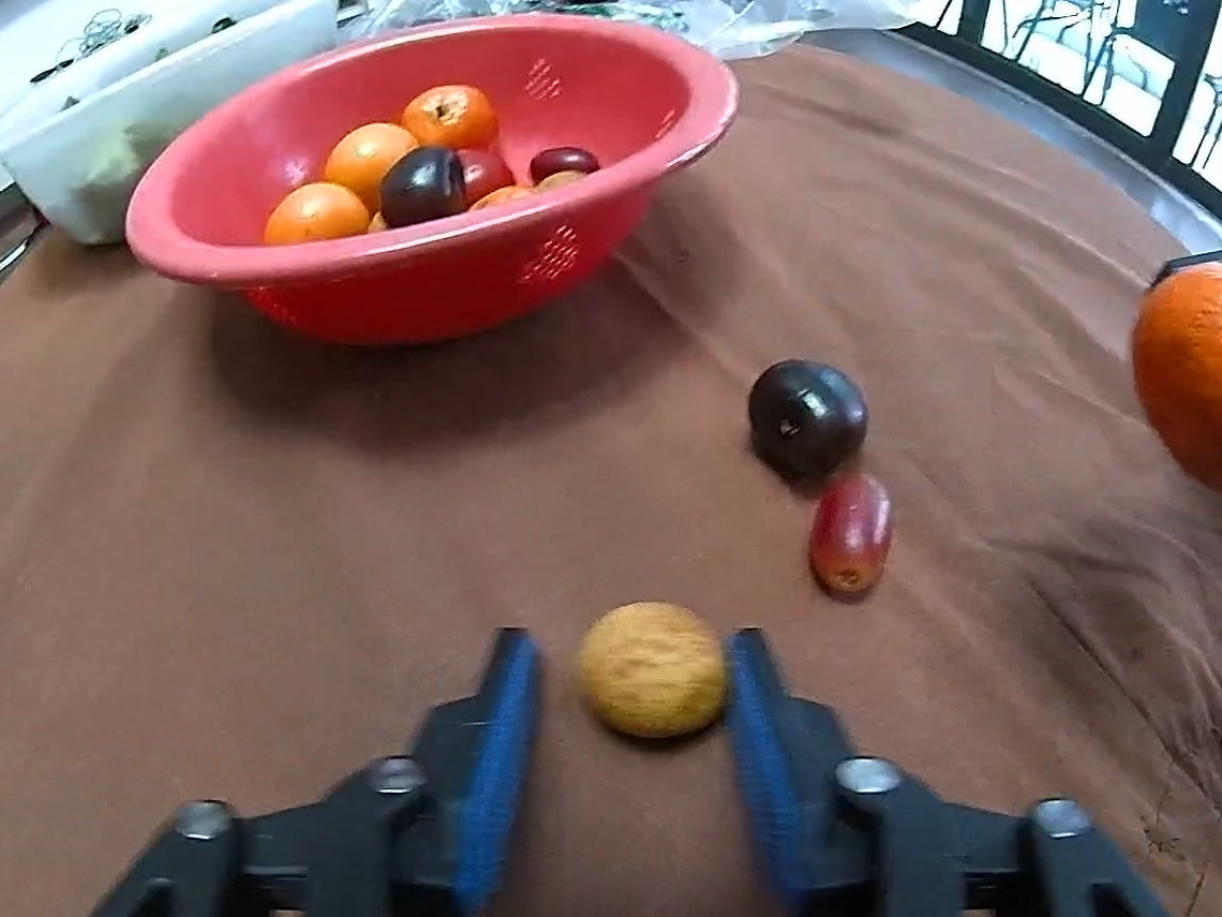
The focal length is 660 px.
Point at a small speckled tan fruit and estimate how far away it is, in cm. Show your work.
Location: (652, 667)
Endpoints: (578, 670), (725, 670)
Apparent size = 725 − 578 = 147 px
Real size ≈ 2.6 cm
Distance = focal length × real size ÷ apparent size = 660 × 2.6 ÷ 147 = 11.7 cm
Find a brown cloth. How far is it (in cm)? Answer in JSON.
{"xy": [164, 551], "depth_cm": 14.2}
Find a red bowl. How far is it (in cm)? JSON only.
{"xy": [635, 97], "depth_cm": 21.3}
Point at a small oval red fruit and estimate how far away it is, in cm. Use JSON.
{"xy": [854, 513], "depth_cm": 13.5}
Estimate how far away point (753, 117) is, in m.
0.286
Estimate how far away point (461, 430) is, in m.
0.165
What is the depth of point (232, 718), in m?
0.118
